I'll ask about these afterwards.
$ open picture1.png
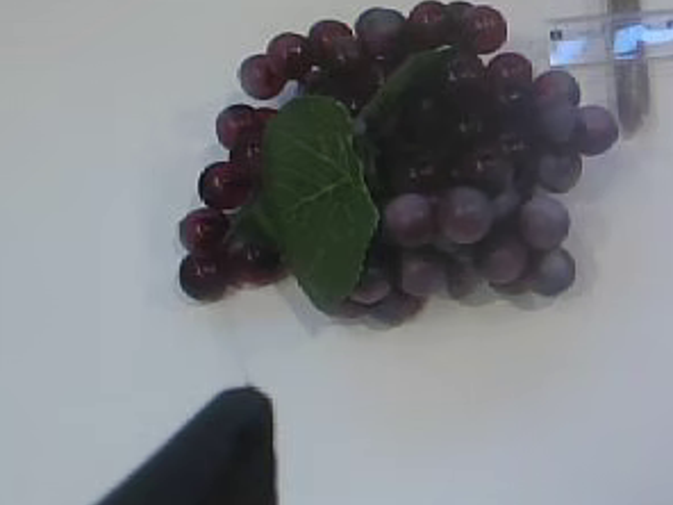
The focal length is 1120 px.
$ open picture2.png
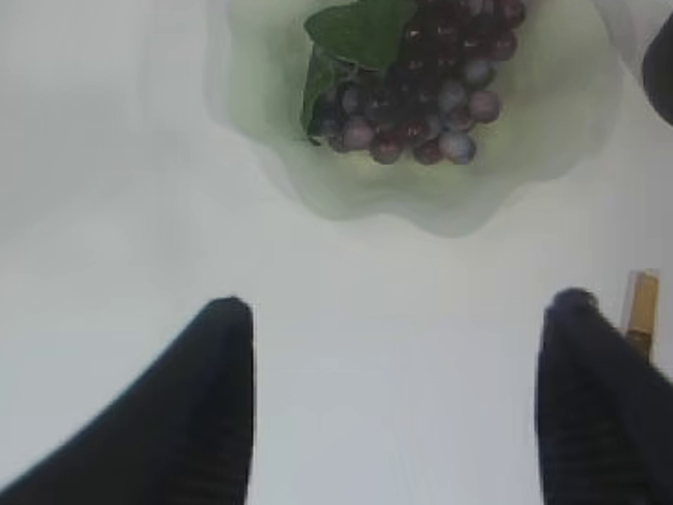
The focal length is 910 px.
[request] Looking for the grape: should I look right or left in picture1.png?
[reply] Right
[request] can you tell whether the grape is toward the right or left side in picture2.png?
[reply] Right
